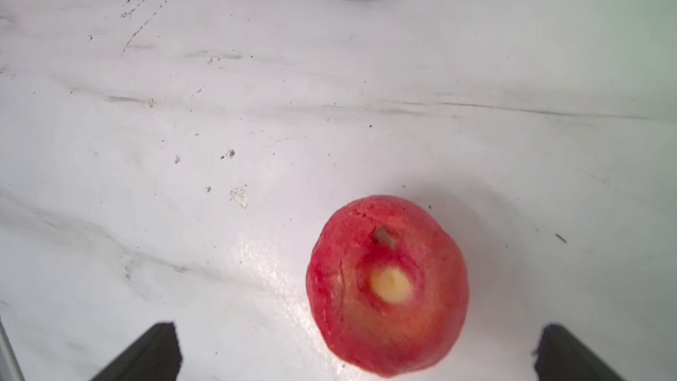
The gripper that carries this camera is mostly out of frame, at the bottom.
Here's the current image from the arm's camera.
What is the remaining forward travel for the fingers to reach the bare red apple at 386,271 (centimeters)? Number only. 2.7
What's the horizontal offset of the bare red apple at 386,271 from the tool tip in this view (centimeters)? right 0.8
